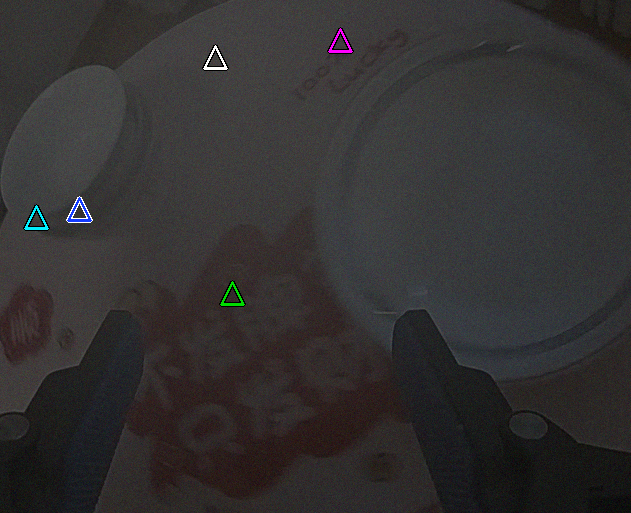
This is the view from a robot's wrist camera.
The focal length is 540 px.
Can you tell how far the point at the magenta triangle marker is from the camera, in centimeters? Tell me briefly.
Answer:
Roughly 38.8 cm from the viewpoint.
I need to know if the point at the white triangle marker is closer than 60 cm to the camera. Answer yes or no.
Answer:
yes
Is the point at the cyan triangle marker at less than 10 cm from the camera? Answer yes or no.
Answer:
no
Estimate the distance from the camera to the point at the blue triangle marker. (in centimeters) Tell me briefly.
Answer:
31.8 cm from the camera.
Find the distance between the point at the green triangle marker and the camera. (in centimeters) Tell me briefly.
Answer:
35.7 cm.
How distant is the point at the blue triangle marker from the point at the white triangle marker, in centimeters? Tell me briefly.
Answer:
Just about 19.2 cm.
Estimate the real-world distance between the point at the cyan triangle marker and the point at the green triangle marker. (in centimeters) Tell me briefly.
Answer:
14.3 cm or so.
